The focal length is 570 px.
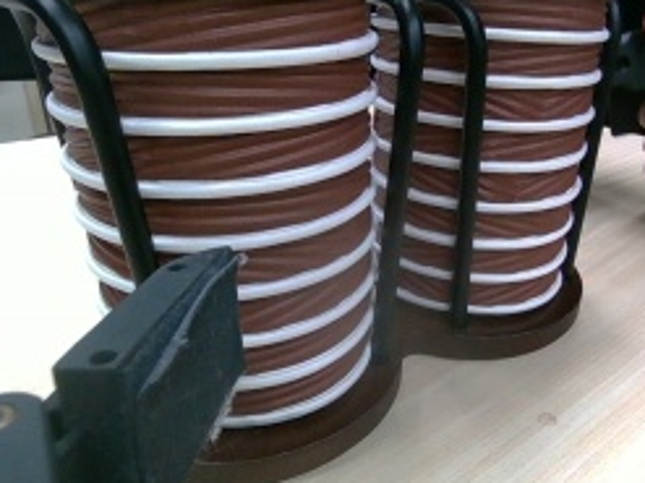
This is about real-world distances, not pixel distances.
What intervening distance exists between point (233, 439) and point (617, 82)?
0.874 feet

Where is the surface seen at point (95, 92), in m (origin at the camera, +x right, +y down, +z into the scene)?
(-0.045, -0.030, 0.121)

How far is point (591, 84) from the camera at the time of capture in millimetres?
187

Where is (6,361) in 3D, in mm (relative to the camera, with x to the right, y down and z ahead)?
(-114, 44, 223)

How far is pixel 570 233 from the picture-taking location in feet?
0.745

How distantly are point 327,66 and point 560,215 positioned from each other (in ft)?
0.383

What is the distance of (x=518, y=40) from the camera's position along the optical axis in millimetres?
170

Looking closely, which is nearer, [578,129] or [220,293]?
[220,293]

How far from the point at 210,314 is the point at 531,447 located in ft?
0.417

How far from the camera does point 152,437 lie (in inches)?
2.83

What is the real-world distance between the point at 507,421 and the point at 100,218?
0.451ft

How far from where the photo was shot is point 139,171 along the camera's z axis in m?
0.135

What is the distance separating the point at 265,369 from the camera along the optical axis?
0.526ft

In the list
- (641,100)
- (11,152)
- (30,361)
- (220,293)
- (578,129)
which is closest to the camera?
(220,293)

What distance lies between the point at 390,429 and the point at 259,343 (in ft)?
0.189

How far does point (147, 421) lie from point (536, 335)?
0.571 ft

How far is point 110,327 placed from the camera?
0.077 meters

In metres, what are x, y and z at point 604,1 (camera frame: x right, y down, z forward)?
(0.096, -0.082, 0.181)

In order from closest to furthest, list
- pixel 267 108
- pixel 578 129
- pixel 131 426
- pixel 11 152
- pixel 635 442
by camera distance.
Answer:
pixel 131 426 < pixel 267 108 < pixel 635 442 < pixel 578 129 < pixel 11 152

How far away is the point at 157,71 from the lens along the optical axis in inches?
4.93

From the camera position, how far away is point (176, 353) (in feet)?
0.253

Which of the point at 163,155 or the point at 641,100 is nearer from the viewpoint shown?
the point at 163,155

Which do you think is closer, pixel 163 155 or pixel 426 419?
pixel 163 155
